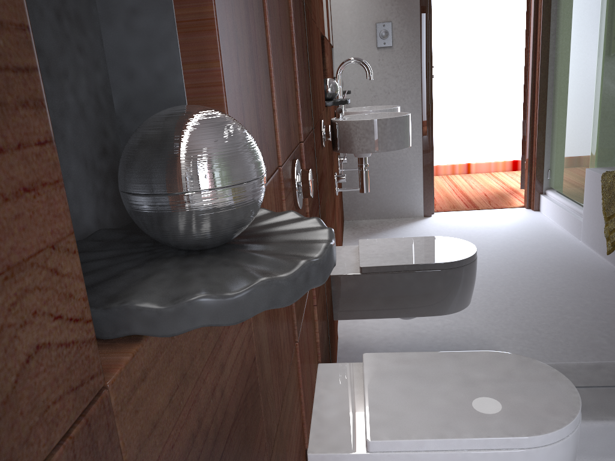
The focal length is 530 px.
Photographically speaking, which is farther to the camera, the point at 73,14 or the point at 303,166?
the point at 303,166

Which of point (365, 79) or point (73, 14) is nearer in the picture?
point (73, 14)

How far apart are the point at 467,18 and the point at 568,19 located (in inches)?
9.7

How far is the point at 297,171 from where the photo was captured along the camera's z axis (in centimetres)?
100

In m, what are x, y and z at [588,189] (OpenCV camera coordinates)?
(0.76, -0.11, 1.43)

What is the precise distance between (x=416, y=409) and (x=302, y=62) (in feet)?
2.63

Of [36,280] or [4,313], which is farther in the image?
[36,280]

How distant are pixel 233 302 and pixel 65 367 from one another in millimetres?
100

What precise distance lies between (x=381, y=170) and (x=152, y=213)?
3.85 feet

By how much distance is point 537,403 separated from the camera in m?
1.05

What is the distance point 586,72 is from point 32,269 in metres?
1.47

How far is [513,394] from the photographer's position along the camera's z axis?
1.08 m

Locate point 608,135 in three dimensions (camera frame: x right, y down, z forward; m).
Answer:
(0.79, -0.25, 1.39)

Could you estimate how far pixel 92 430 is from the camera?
0.24 meters

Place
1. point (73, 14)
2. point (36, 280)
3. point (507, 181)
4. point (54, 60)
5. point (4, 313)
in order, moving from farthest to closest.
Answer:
point (507, 181), point (73, 14), point (54, 60), point (36, 280), point (4, 313)

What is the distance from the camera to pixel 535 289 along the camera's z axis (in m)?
1.53

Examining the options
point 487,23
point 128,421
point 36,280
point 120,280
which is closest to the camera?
point 36,280

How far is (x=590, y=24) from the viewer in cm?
132

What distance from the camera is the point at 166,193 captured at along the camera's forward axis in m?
0.33

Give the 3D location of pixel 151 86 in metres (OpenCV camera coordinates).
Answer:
(-0.16, -0.14, 0.53)

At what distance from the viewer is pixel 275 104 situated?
838 mm

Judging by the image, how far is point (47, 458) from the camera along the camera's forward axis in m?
0.21

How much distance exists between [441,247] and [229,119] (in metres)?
1.24
